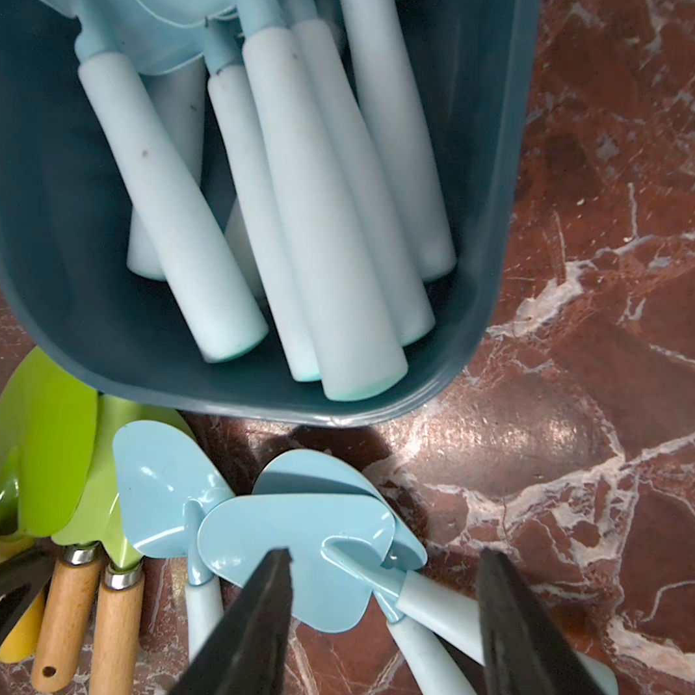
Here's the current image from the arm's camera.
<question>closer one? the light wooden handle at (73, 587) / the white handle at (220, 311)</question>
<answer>the white handle</answer>
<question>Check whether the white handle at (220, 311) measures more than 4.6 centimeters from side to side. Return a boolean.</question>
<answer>false</answer>
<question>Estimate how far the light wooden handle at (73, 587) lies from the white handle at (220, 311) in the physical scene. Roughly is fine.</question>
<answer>20 centimeters</answer>
